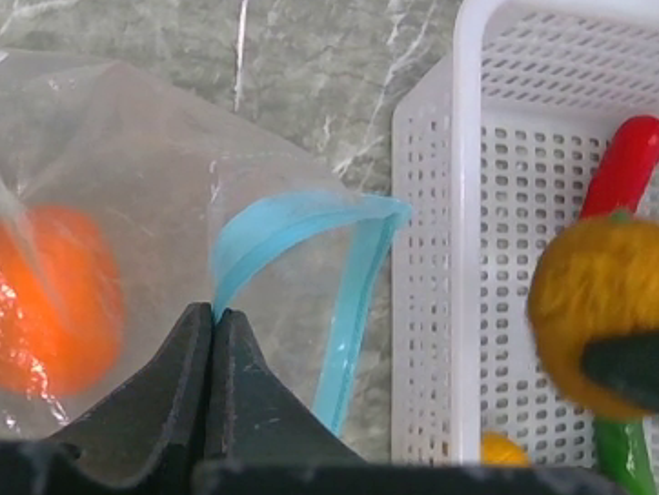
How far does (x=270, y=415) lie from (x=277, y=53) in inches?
12.10

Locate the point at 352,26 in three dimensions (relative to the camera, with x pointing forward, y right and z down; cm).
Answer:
(39.4, 1.2, -12.2)

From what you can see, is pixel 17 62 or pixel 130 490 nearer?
pixel 130 490

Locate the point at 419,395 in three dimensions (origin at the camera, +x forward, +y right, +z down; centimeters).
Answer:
(35.8, 4.3, 7.3)

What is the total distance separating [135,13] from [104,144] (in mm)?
66

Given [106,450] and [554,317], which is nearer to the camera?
[106,450]

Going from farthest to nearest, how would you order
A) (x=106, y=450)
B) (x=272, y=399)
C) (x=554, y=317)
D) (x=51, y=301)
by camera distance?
(x=51, y=301), (x=554, y=317), (x=272, y=399), (x=106, y=450)

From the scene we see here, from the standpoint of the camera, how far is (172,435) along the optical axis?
0.262 feet

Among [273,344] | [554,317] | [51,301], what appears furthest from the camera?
[273,344]

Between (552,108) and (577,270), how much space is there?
9.68 inches

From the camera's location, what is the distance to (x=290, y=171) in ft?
1.204

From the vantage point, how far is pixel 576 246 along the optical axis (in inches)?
8.95

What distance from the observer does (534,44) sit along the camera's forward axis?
0.364 metres

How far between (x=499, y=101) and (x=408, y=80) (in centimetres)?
5.6

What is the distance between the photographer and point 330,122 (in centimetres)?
38.6

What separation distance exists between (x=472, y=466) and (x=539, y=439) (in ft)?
1.459

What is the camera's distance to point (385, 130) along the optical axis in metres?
0.404

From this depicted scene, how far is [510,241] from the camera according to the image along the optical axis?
44.0 cm

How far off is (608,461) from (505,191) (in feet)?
0.585

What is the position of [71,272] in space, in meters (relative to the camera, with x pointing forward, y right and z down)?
(0.262, -0.098, 0.009)

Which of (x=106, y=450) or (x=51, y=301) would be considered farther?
(x=51, y=301)

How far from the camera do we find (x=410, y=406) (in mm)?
373

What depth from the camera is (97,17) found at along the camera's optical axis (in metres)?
0.322
